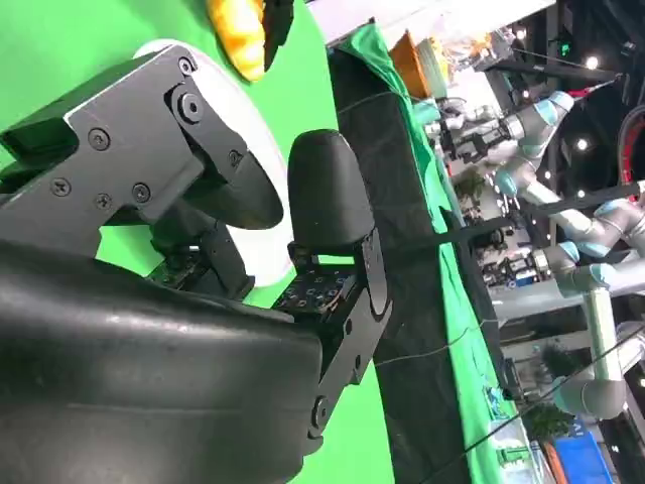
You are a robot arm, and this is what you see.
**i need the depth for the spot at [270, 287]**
~34.3 centimeters.

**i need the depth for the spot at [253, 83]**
~44.8 centimeters.

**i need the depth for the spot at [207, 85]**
~34.2 centimeters.

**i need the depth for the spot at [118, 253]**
~22.1 centimeters.

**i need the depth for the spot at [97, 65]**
~24.8 centimeters.

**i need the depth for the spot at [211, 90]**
~34.6 centimeters.

